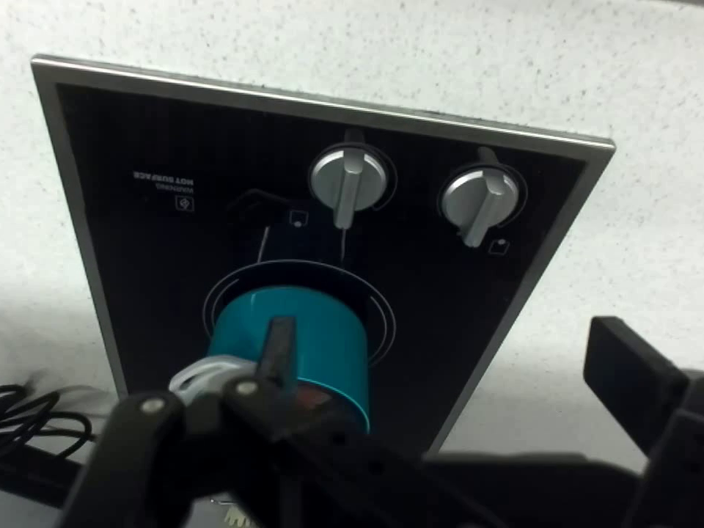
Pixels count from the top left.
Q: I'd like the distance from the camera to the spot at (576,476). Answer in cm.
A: Roughly 9.3 cm.
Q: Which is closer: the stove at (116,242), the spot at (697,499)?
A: Should be the spot at (697,499).
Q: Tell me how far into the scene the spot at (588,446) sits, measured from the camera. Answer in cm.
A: 51.9 cm from the camera.
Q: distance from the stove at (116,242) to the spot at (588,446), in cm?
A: My estimate is 45.6 cm.
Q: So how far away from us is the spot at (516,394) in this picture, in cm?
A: That's 46.2 cm.
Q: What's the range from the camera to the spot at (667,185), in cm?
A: The depth is 30.6 cm.
